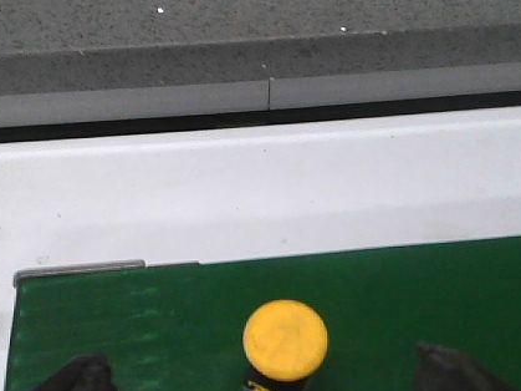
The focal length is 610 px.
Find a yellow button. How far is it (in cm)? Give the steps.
Pixel: (286, 340)
Endpoints: (243, 340), (327, 340)
Span in the image = 327 - 243 = 84 px
Actual span ~ 4.1 cm
Distance from the camera = focal length * actual span / span in the image = 610 * 4.1 / 84 = 29.8 cm
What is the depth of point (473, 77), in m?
0.514
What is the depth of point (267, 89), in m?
0.501
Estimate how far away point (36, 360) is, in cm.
35.2
